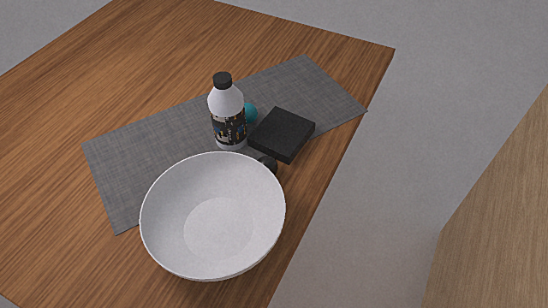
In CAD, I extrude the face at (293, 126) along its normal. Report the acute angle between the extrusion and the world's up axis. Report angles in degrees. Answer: Around 0 degrees
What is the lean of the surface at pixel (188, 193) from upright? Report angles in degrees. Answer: Around 53 degrees
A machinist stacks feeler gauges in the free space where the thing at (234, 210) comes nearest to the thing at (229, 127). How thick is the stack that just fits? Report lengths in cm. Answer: Around 5.4 cm
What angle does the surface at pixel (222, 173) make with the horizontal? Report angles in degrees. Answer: Around 47 degrees
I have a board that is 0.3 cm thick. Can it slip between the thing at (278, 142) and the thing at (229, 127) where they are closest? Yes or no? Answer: Yes
